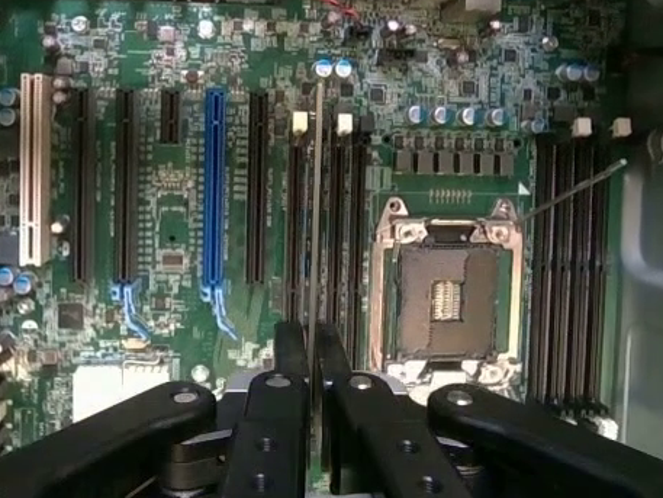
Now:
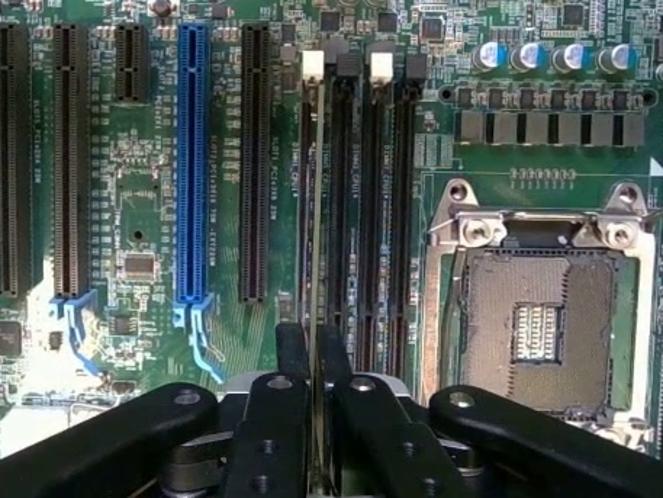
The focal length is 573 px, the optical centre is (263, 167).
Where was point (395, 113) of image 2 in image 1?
[352, 152]
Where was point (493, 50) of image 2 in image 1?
[417, 111]
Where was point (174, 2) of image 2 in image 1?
[200, 73]
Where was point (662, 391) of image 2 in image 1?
[528, 338]
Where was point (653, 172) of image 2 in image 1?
[520, 191]
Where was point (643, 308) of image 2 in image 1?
[515, 283]
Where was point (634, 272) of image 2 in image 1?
[509, 258]
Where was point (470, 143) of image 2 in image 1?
[402, 172]
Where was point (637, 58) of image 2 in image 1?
[509, 117]
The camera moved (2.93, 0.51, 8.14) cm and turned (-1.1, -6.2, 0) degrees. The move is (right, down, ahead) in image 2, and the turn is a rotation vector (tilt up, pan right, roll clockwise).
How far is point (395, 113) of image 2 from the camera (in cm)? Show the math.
Same point in image 1: (352, 152)
Lens distortion: small
With the camera's turn undone = (352, 152) rotated by (1.1, 6.2, 0) degrees = (417, 140)
Shift in y = 140 - 113 = 27 px
Pixels from centre = 140 - 167 = -27 px
Depth = (focal length * move down - pixels from centre * move ahead) / shift = (573 * 0.51 - (-27) * 8.14) / 27 = (292.23 - (-219.78)) / 27 = 512.01 / 27 = 19.0 cm
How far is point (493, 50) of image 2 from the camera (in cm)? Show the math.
Same point in image 1: (417, 111)
Lens distortion: small
With the camera's turn undone = (417, 111) rotated by (1.1, 6.2, 0) degrees = (486, 98)
Shift in y = 98 - 50 = 48 px
Pixels from centre = 98 - 167 = -69 px
Depth = (focal length * move down - pixels from centre * move ahead) / shift = (573 * 0.51 - (-69) * 8.14) / 48 = (292.23 - (-561.66)) / 48 = 853.89 / 48 = 17.8 cm
